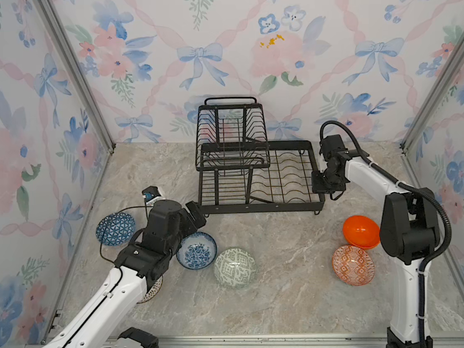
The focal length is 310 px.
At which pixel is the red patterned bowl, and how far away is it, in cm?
(354, 265), 90.0 cm
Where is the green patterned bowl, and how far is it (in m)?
(234, 268), 0.902 m
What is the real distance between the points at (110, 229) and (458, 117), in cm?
114.5
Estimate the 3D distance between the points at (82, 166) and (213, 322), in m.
0.680
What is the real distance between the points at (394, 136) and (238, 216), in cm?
71.8
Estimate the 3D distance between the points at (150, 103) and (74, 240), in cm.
53.2
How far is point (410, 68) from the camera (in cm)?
101.3
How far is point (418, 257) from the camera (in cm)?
61.0
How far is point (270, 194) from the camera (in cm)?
105.8
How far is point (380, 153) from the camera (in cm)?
120.5
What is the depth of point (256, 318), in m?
0.829
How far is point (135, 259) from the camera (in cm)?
56.8
